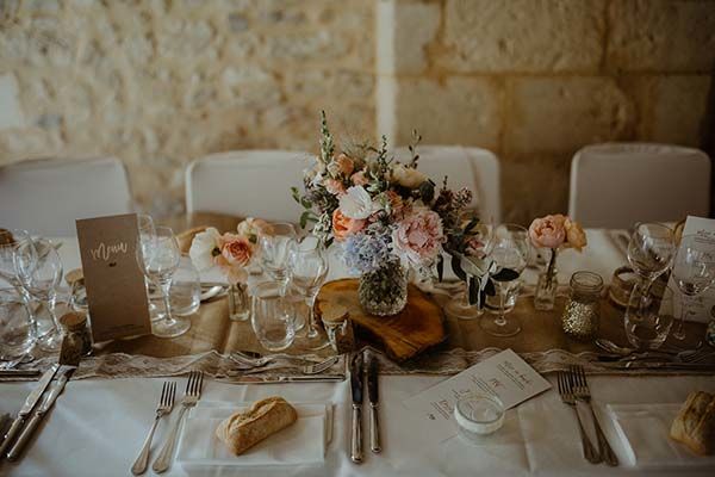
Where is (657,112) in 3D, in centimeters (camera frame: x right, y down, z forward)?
(130, -54, 260)

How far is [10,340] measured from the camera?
126 cm

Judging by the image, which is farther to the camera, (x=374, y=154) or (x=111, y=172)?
(x=111, y=172)

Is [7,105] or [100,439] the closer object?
[100,439]

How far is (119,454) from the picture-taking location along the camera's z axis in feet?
3.24

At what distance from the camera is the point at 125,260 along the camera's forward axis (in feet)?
4.13

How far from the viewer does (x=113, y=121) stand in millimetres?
2783

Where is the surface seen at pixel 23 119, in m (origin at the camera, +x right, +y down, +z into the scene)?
(-1.54, -0.55, 2.77)

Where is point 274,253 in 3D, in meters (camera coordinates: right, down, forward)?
(-0.18, 0.03, 1.30)

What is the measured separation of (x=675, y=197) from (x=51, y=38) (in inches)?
103

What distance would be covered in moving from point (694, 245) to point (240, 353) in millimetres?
984

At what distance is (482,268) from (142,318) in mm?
714

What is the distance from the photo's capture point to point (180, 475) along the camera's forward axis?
95 centimetres

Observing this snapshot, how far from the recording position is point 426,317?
1.30 meters

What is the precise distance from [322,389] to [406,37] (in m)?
1.74

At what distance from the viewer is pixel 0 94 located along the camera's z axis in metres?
2.72

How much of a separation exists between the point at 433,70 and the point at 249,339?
5.33 ft

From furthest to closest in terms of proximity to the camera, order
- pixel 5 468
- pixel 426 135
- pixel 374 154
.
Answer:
pixel 426 135 > pixel 374 154 > pixel 5 468

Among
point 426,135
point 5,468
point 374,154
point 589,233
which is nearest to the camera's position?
point 5,468

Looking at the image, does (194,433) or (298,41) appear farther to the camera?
(298,41)

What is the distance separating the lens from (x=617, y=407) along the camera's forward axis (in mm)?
1068

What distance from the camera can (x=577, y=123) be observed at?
2.61 metres

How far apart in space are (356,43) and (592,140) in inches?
44.5
